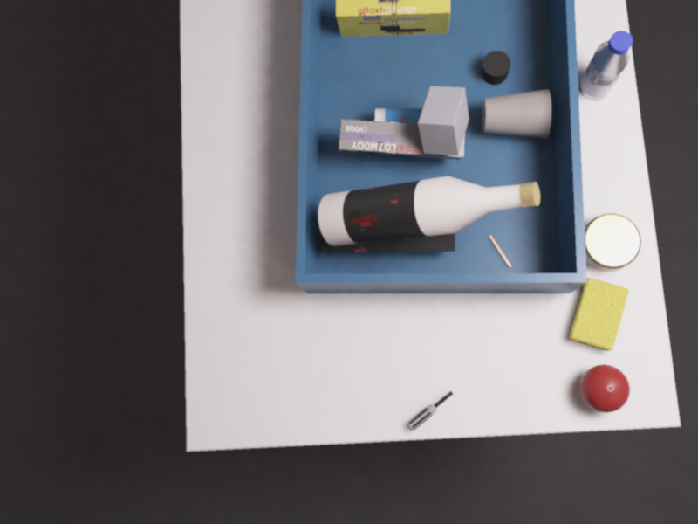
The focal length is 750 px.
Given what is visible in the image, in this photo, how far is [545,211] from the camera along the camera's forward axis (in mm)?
1155

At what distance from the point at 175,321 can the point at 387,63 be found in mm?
1074

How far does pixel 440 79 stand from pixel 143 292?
115.6 centimetres

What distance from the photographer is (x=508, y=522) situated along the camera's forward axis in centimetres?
185.5

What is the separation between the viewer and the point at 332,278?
104.7cm

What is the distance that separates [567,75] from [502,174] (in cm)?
17.8

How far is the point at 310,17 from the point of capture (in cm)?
111.8

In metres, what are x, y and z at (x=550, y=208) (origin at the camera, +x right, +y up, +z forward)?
(0.311, 0.083, 1.155)

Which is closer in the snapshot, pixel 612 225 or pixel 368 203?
pixel 368 203

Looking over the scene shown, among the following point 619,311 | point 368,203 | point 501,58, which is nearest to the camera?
point 368,203

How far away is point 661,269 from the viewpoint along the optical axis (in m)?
1.93

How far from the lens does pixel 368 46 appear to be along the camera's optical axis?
122.7cm

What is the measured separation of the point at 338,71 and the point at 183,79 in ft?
0.86

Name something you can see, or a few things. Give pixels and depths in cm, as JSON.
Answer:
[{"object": "can", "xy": [611, 242], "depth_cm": 110.6}, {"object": "screwdriver", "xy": [426, 413], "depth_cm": 110.7}, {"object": "bottle", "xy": [415, 209], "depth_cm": 97.8}, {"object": "block", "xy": [443, 120], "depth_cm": 103.6}]

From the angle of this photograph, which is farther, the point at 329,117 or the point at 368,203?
the point at 329,117

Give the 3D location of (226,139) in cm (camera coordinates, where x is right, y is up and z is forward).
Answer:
(-20.1, 20.1, 122.4)

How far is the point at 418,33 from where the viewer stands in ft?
4.00

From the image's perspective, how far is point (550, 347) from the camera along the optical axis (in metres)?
1.12
